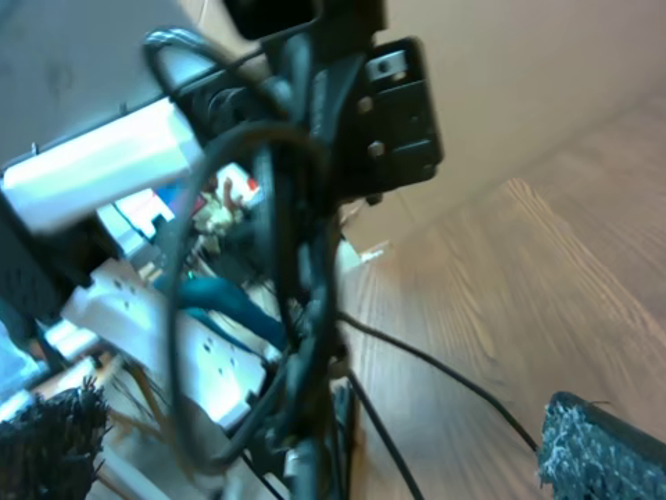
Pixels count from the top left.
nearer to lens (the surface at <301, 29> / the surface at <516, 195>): the surface at <301, 29>
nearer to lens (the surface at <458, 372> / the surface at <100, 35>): the surface at <458, 372>
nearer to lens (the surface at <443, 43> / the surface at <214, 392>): the surface at <214, 392>
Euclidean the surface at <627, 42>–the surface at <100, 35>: 2645 mm
